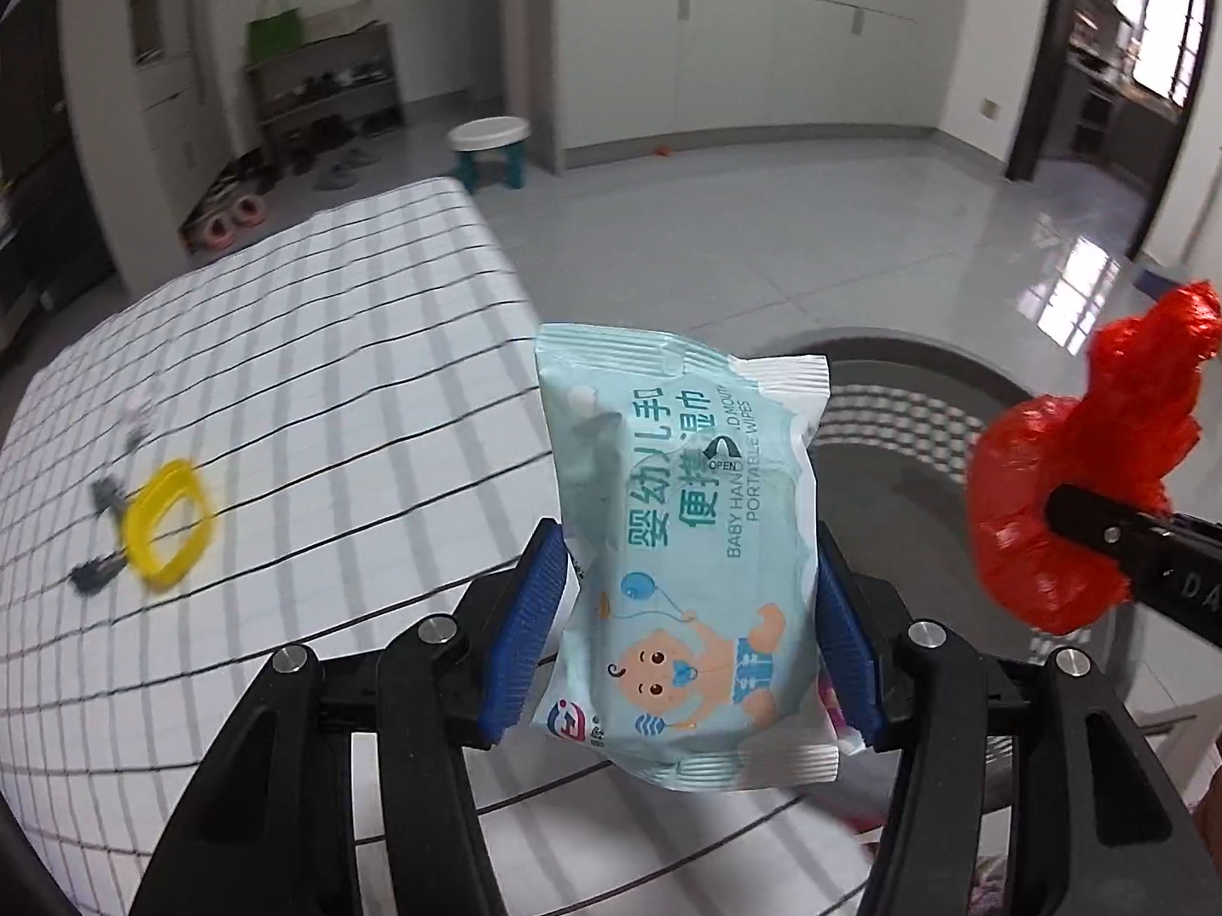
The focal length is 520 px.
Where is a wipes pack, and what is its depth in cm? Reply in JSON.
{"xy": [689, 661], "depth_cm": 9.2}
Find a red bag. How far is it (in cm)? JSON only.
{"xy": [1110, 441], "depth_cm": 12.3}
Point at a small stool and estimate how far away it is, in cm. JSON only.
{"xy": [485, 133], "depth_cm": 136.2}
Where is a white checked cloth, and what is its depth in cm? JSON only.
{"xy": [343, 376], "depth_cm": 28.0}
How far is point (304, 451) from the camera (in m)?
0.238
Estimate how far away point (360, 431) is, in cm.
25.2
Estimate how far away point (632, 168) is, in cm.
164.5
